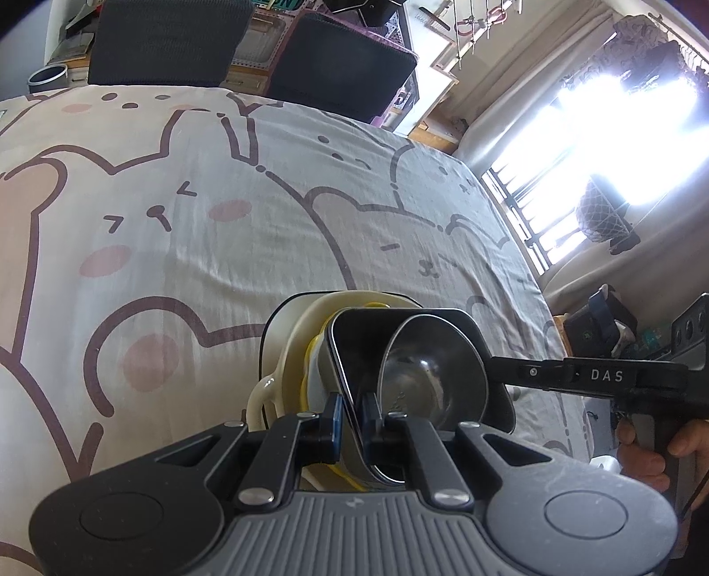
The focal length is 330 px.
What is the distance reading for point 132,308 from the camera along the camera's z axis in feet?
0.71

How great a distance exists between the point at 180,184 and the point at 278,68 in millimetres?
713

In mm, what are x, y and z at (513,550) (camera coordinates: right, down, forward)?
(26, 37, 40)

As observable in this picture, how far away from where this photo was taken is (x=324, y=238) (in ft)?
1.14

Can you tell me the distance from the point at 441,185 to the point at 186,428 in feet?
1.81

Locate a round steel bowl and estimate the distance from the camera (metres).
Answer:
(434, 363), 0.208 metres

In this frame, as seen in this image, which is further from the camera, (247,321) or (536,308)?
(536,308)

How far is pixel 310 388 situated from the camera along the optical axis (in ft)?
0.60

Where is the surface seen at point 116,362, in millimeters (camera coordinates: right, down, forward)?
(-173, 28, 194)

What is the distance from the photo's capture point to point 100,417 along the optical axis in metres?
0.17

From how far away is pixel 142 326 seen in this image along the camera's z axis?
0.21 metres

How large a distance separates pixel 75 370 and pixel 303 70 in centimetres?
93.2

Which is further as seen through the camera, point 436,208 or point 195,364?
point 436,208

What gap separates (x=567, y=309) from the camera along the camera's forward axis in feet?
6.31

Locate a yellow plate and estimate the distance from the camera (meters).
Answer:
[309,354], 0.195 meters

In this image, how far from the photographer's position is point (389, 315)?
0.622 ft

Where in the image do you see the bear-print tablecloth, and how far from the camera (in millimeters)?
(221, 231), 287 millimeters

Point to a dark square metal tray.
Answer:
(354, 336)

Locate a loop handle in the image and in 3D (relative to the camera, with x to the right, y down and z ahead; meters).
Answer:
(259, 394), at (-0.054, 0.040, 0.182)

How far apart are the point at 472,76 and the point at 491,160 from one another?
2.660ft

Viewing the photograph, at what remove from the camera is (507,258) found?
1.806 ft

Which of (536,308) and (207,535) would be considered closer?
(207,535)
